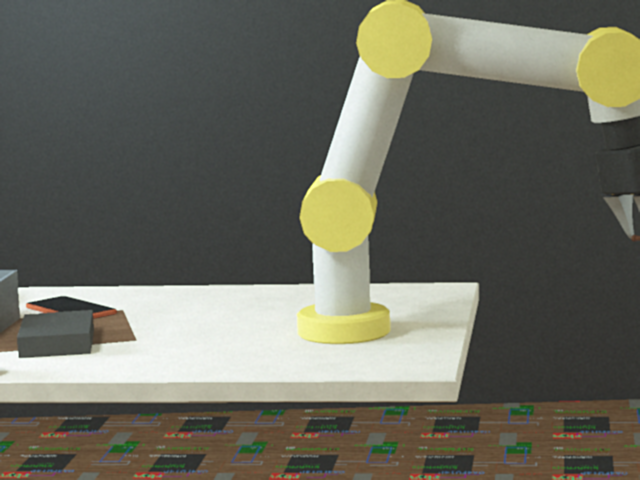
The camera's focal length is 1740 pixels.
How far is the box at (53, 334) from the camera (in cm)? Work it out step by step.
True size: about 10.5 cm
Opposite edges: (17, 336), (93, 332)
Apparent size = sqrt((93 - 17)^2 + (336 - 332)^2) = 76 px
Distance = focal length * true size / apparent size = 1740 * 10.5 / 76 = 240.4 cm
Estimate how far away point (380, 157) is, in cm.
242.5
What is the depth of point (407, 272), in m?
5.054
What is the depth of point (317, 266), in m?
2.461
